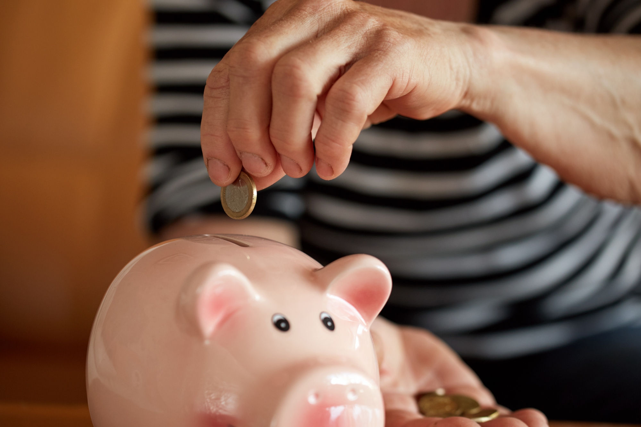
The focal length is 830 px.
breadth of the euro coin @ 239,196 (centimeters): 2
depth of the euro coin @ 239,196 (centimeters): 40
